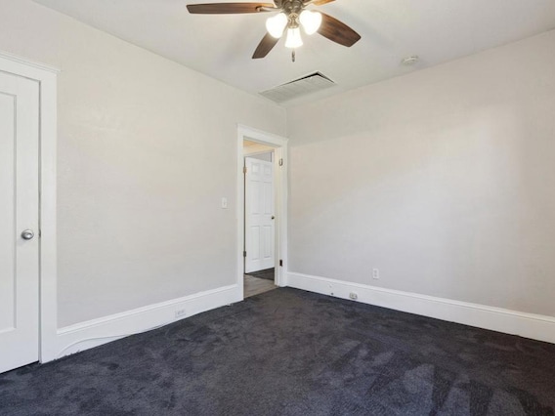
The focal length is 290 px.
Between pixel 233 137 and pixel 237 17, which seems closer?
pixel 237 17

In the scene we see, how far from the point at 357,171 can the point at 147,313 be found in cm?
284

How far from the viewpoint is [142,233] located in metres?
2.71

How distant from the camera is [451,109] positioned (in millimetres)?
3066

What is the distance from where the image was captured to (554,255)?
2.61 m

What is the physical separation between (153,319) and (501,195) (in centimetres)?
347

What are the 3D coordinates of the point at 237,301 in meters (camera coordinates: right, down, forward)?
(-0.49, 1.15, 3.58)

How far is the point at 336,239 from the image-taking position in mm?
3872

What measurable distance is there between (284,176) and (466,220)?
232cm

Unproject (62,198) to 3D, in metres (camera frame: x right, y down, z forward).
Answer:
(-1.69, -0.07, 2.21)

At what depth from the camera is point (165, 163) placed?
290 centimetres

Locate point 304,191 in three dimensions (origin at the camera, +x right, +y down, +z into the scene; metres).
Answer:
(0.37, -0.23, 4.20)

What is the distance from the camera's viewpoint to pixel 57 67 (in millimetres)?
2183

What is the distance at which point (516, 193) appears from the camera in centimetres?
275

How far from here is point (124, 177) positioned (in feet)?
8.48

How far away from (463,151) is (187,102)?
2876 mm

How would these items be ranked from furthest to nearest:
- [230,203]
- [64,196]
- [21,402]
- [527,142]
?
[230,203] → [527,142] → [64,196] → [21,402]

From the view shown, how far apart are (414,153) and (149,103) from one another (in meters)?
2.82

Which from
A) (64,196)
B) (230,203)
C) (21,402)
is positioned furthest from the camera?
(230,203)

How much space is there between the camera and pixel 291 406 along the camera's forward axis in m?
1.69

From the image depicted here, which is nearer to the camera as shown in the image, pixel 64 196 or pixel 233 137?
pixel 64 196

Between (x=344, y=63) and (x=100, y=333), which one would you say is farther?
(x=344, y=63)

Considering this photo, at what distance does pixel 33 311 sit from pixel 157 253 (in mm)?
1025
